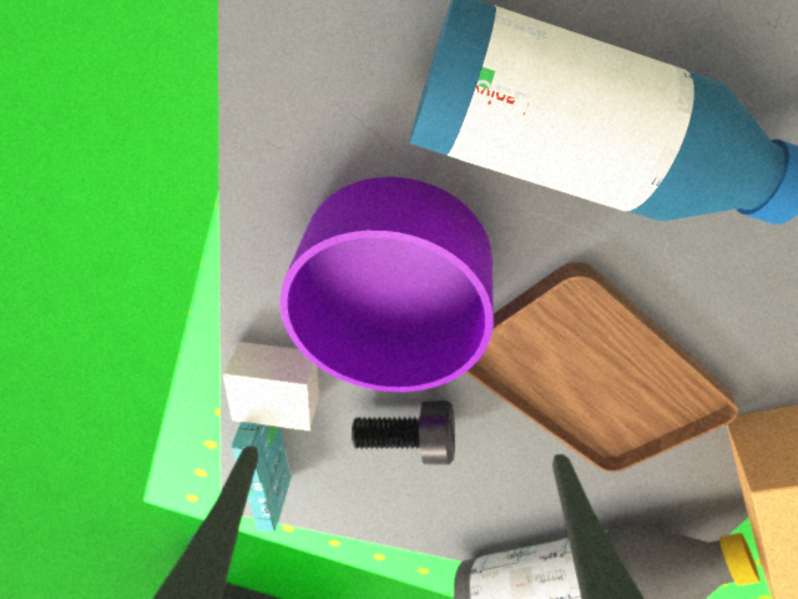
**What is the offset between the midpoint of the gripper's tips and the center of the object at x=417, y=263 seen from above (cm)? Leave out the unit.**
8.8

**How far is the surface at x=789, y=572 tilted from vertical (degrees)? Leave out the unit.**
90

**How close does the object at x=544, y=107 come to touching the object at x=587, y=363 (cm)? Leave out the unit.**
5.2

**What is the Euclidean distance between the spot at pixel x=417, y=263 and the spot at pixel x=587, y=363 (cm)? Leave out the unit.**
11.7

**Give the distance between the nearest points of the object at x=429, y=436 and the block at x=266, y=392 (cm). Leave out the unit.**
2.5

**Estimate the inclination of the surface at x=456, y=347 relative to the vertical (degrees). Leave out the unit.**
0

